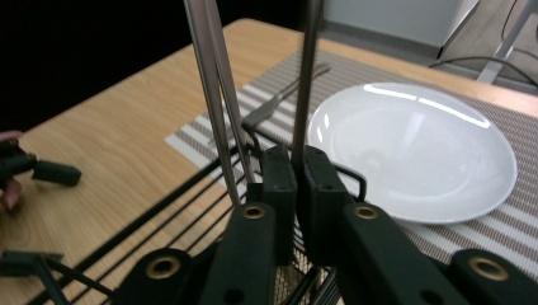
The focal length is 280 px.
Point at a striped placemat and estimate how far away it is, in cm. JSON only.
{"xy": [501, 231], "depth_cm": 23.3}
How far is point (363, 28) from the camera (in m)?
1.75
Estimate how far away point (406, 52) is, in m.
1.65
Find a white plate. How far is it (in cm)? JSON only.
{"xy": [395, 130], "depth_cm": 31.9}
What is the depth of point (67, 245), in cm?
26.2
